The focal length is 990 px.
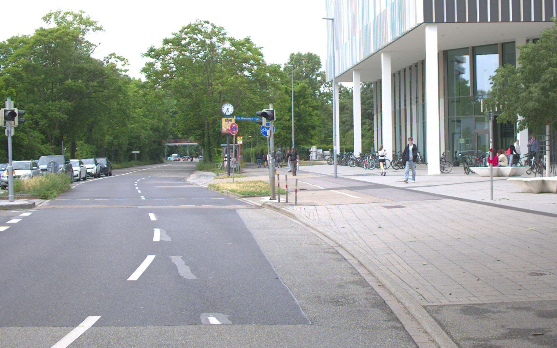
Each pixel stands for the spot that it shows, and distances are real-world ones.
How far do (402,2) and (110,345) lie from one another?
54.2 metres

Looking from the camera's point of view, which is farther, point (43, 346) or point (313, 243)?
point (313, 243)

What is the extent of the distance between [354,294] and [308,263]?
3.34m

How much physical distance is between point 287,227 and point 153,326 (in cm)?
1234

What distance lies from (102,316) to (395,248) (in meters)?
7.19

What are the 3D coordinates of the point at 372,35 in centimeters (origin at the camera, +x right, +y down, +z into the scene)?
(697, -976, 7212)

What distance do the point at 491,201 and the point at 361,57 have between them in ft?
177

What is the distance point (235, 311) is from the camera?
9537mm

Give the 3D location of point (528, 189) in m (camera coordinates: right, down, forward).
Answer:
(7.53, 0.58, 29.75)

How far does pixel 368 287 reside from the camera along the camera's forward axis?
1151 centimetres

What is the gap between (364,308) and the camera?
993 cm

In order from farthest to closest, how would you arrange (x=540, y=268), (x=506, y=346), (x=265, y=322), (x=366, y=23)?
(x=366, y=23), (x=540, y=268), (x=265, y=322), (x=506, y=346)

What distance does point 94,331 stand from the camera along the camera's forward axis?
8.56 m

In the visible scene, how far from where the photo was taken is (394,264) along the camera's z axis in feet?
44.5

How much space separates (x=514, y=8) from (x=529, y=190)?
26.0 meters

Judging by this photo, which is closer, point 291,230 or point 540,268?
point 540,268

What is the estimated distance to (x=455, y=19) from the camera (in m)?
53.1

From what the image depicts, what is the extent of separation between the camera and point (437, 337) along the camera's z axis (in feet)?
27.1

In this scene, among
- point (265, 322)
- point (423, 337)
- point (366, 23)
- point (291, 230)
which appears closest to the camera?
point (423, 337)

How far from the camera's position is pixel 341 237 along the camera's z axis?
18.2 m

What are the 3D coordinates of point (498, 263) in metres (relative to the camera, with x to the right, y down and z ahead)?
(2.90, 1.22, 13.02)

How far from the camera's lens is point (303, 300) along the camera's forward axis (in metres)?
10.3

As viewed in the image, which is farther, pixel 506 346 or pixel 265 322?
pixel 265 322
